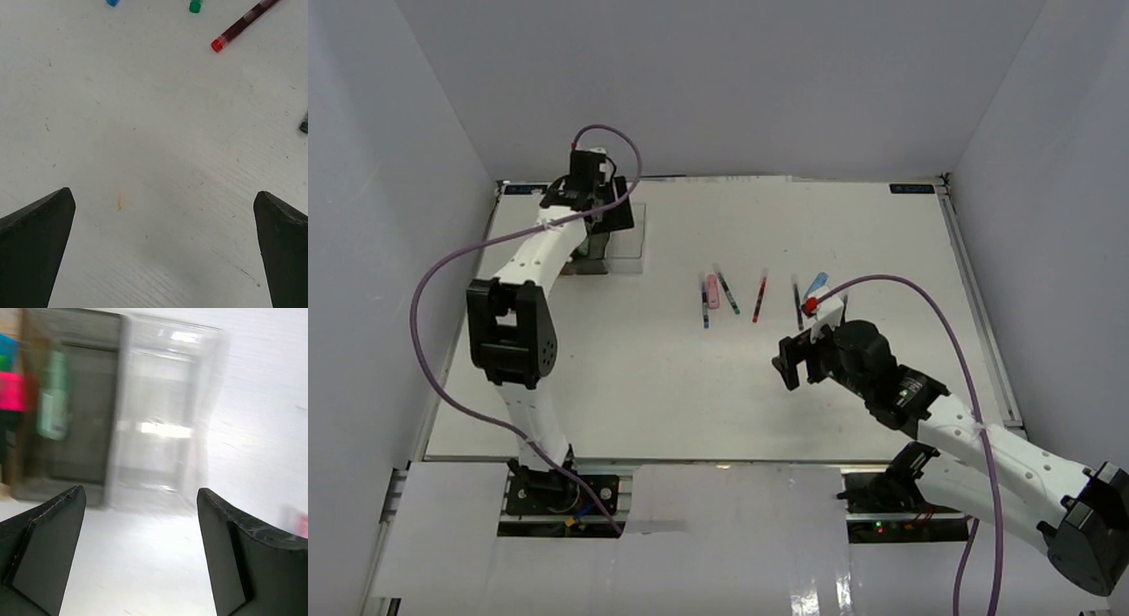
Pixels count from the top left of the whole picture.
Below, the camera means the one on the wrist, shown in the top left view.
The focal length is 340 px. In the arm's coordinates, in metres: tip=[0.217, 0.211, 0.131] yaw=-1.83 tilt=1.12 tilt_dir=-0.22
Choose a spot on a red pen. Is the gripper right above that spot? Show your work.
Red pen: at (264, 4)
Spot straight below the gripper: (182, 217)
Offset right in the image: about 0.069 m
Offset up in the image: about 0.173 m
Image right, in the arm's axes = (cos(yaw), sin(yaw)) = (cos(-1.83), sin(-1.83)) = (-0.256, -0.967)
Image up, in the arm's axes = (-sin(yaw), cos(yaw)) = (0.967, -0.256)
Move = offset right * image right + offset up * image up = 0.069 * (-0.256, -0.967) + 0.173 * (0.967, -0.256) = (0.150, -0.111) m
Target = tip + move = (0.217, 0.211) + (0.150, -0.111) = (0.367, 0.100) m
Length of the move = sqrt(0.150^2 + (-0.111)^2) = 0.187 m
Lined up (within 0.02 m)? 0.187 >= 0.02, so no
